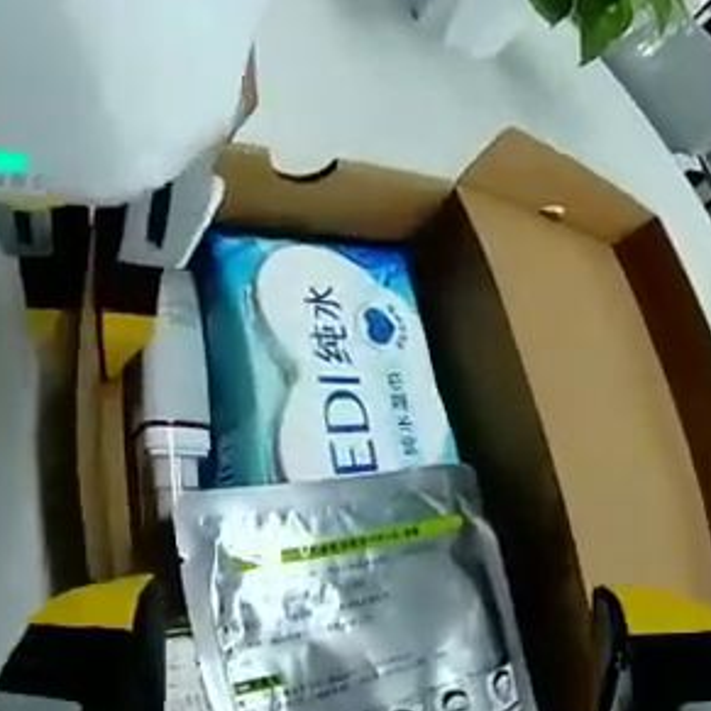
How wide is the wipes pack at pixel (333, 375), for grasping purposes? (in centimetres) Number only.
8.9
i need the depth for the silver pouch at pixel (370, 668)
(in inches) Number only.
5.6
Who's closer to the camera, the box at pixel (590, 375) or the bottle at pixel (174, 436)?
bottle
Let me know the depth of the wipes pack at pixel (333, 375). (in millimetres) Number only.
189
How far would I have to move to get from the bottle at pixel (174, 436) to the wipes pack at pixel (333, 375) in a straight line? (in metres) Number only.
0.064
